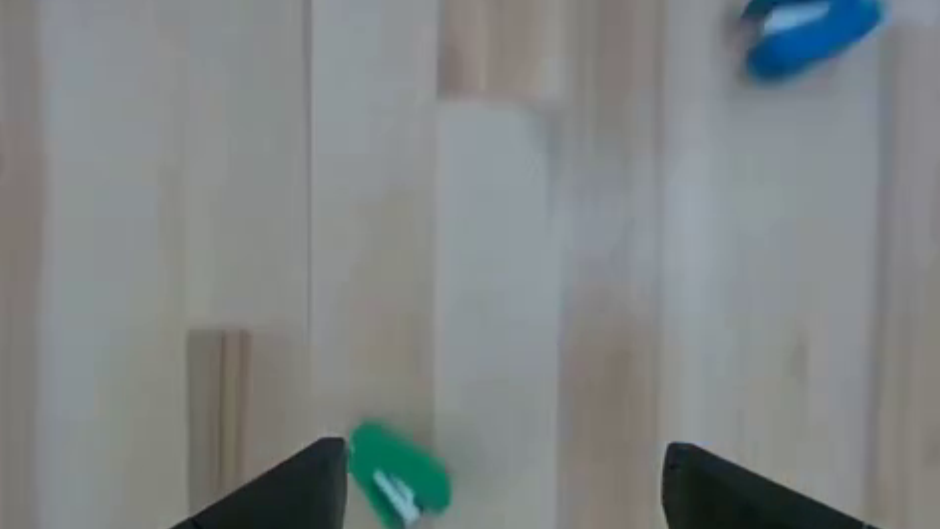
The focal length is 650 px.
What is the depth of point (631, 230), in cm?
22.6
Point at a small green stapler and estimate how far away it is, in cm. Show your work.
Position in the image: (402, 480)
Edges: (362, 421), (427, 514)
Size in the image = sqrt((427 - 362)^2 + (514 - 421)^2) = 113 px
True size: about 3.8 cm
Depth = focal length * true size / size in the image = 650 * 3.8 / 113 = 21.9 cm
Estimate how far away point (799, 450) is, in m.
0.23
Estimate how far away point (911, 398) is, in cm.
22.8
